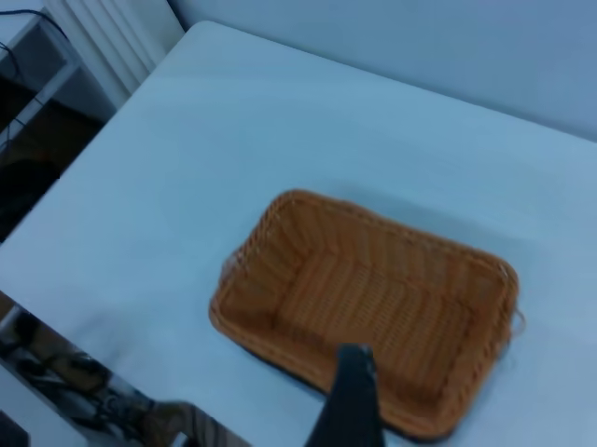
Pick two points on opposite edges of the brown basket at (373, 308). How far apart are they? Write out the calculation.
Physical span ≈ 32.1 cm
Edge pixels: (247, 239), (492, 367)
Span in the image = √((492 - 247)² + (367 - 239)²) = 276 px
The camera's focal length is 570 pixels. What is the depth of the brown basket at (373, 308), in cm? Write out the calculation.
Depth = focal length × physical span / span in the image = 570 × 32.1 / 276 = 66.3 cm
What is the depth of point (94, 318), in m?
0.817
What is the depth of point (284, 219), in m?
0.740
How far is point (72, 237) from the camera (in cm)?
89.4
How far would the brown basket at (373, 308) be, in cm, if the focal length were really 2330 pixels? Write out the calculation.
Depth = focal length × physical span / span in the image = 2330 × 32.1 / 276 = 271.0 cm
